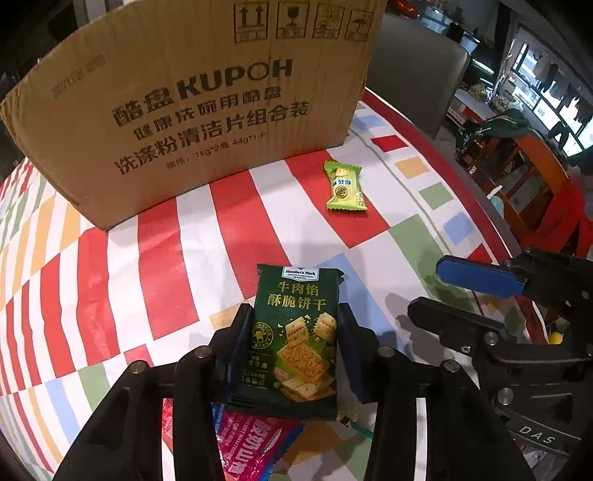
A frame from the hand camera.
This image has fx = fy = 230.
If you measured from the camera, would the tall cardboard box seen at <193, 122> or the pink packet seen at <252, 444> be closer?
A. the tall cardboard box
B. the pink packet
B. the pink packet

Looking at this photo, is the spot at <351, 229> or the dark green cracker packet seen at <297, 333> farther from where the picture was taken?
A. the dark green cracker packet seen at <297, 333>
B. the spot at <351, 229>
B. the spot at <351, 229>

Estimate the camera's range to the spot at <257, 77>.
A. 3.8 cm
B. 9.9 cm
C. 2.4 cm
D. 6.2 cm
B. 9.9 cm

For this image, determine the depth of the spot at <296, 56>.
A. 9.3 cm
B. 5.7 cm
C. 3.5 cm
A. 9.3 cm

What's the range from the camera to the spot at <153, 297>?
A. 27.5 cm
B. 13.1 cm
B. 13.1 cm

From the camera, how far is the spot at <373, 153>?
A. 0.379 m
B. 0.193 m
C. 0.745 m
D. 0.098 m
B. 0.193 m

